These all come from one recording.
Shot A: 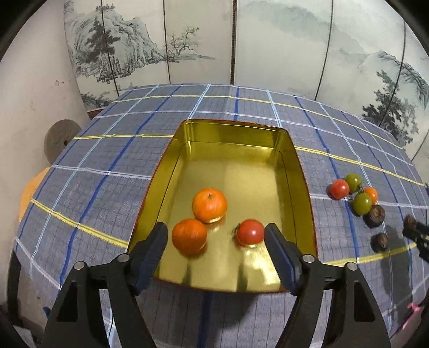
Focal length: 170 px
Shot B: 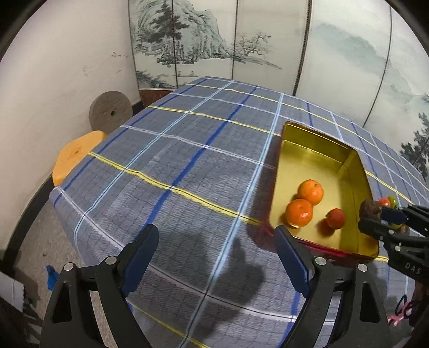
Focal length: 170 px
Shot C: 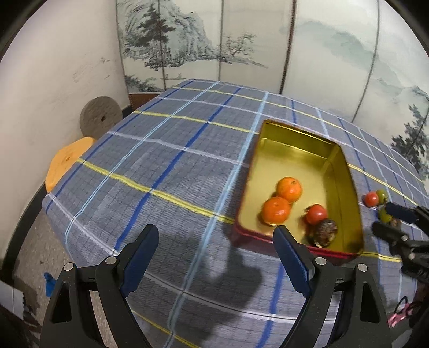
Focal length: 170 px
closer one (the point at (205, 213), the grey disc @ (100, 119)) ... the point at (205, 213)
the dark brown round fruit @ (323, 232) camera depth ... 17.1 cm
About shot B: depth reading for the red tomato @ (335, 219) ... 17.9 cm
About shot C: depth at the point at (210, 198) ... 23.3 cm
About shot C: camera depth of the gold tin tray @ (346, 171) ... 22.4 cm
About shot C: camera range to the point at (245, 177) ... 26.1 cm
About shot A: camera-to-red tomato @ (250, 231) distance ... 16.2 cm
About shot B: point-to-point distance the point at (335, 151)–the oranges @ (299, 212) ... 20.5 cm
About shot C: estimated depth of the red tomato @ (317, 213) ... 19.1 cm
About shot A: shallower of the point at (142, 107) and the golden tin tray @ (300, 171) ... the golden tin tray @ (300, 171)
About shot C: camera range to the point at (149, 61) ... 105.1 cm
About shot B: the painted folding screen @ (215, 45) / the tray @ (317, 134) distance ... 108.0 cm
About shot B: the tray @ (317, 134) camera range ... 27.3 cm
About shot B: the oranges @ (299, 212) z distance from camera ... 18.1 cm
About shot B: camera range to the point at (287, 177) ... 25.4 cm
